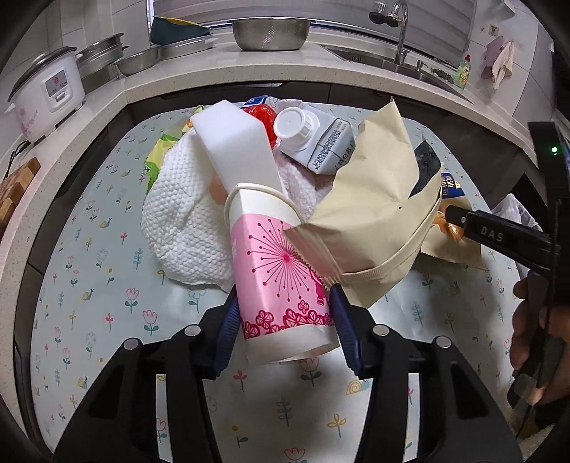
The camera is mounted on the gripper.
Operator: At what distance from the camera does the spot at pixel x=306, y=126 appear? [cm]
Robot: Somewhere near 14.2 centimetres.
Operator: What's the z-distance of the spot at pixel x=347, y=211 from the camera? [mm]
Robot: It's 98 millimetres away.
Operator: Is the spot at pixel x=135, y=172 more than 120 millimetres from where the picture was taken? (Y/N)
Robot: Y
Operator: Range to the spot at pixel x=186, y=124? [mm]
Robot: About 188 millimetres from the camera.
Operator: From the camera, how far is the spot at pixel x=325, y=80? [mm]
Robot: It's 403 millimetres away.
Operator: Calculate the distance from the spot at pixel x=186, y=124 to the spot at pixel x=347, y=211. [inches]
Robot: About 7.3 inches, straight-line.
